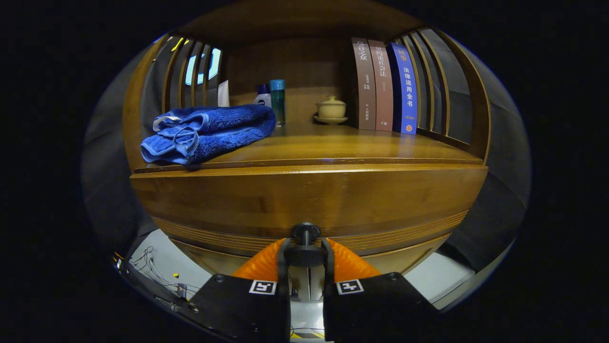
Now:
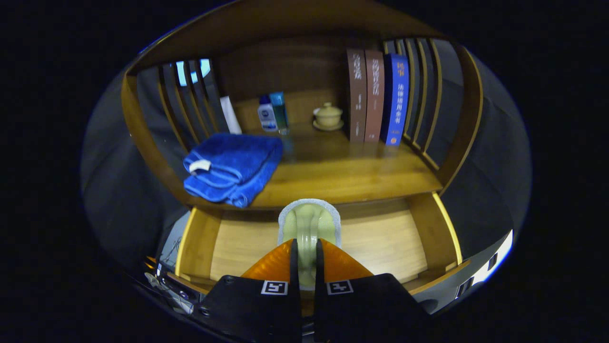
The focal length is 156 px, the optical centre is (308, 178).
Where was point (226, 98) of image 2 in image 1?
[225, 83]
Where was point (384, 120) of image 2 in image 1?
[395, 105]
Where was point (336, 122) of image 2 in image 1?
[340, 114]
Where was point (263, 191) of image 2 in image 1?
[234, 151]
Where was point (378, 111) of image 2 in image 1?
[387, 94]
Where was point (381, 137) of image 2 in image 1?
[395, 124]
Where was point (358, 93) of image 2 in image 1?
[366, 73]
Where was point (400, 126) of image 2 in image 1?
[414, 111]
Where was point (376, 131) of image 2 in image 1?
[388, 117]
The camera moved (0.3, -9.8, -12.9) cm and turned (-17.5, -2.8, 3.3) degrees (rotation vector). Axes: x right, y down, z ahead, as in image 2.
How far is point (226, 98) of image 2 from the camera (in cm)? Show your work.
In image 1: (225, 83)
Lens distortion: too large to triangulate
Depth ~ 32.6 cm
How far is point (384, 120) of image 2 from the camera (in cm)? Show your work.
In image 1: (395, 105)
Lens distortion: too large to triangulate
Depth ~ 30.9 cm
